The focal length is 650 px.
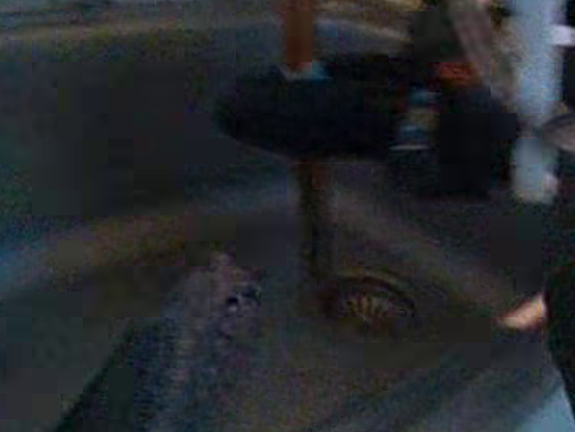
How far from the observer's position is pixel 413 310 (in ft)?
1.696

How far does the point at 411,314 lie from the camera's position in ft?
1.685

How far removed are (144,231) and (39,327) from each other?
112mm

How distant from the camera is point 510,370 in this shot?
183 millimetres

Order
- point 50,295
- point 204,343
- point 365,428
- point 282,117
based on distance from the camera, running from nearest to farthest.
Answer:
point 204,343 → point 365,428 → point 282,117 → point 50,295

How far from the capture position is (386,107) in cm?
20.2

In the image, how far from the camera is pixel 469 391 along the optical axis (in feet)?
0.578

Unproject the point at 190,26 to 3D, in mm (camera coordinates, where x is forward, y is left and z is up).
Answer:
(491, 71, 139)

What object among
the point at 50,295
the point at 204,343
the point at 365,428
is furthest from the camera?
the point at 50,295

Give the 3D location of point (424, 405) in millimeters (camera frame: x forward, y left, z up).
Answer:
(172, -37, -52)

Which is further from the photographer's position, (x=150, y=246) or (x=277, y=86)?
(x=150, y=246)

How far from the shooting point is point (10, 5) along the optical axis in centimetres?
46.3

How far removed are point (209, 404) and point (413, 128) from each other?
141mm

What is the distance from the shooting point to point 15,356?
1.378ft

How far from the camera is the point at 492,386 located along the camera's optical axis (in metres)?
0.178

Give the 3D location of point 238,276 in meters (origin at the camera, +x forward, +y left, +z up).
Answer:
(0.097, 0.007, -0.009)

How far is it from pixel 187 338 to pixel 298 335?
0.407 m

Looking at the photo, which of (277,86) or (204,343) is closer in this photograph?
(204,343)

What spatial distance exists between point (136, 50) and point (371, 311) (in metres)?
0.263

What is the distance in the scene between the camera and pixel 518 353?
0.189 metres

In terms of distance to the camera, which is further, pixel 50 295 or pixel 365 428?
pixel 50 295

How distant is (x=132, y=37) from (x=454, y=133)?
0.330m
